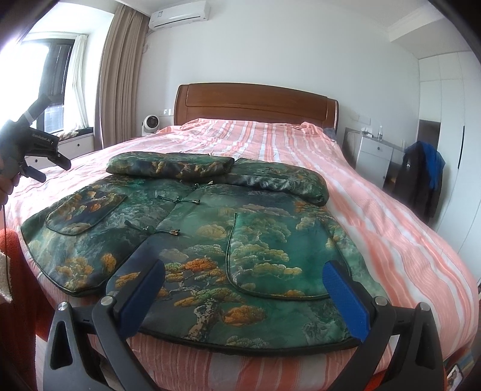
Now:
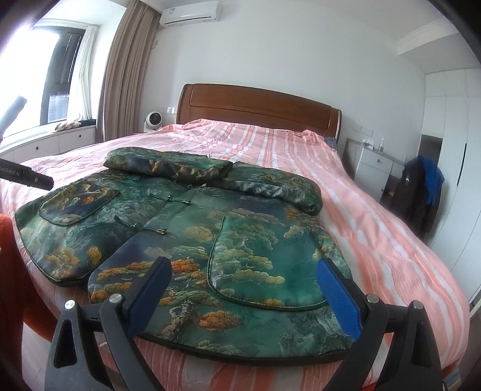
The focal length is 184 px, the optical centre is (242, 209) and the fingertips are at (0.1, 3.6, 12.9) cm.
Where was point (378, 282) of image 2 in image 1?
[389, 268]
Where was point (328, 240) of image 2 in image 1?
[338, 229]
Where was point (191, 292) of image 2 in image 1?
[213, 290]
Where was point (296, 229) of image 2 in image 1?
[307, 220]
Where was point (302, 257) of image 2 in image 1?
[316, 247]
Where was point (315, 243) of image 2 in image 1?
[326, 233]
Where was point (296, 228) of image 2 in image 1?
[307, 219]
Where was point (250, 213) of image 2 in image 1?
[260, 208]
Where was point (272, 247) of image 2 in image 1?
[286, 239]
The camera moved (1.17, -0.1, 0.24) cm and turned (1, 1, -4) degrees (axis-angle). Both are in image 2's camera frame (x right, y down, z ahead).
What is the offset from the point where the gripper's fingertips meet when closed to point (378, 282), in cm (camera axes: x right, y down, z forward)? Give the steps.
Match in image 1: (389, 268)
Lens distortion: too large to triangulate
Estimated depth ≈ 22.1 cm
Right of the camera ≈ 22.1 cm
Down from the camera ≈ 11.9 cm
From the fingertips = (right, down, depth) - fingertips = (22.1, 11.9, 22.1) - (0.1, 3.6, 12.9) = (22.0, 8.3, 9.2) cm
Would closing now pinch that exact spot? no
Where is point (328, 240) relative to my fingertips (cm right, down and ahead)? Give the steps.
Match in image 1: (338, 229)
Lens distortion: too large to triangulate
Estimated depth ≈ 25.9 cm
Right of the camera ≈ 13.2 cm
Down from the camera ≈ 4.7 cm
From the fingertips = (right, down, depth) - fingertips = (13.2, 4.7, 25.9) - (0.1, 3.6, 12.9) = (13.1, 1.1, 13.0) cm
Would closing now pinch that exact spot? no
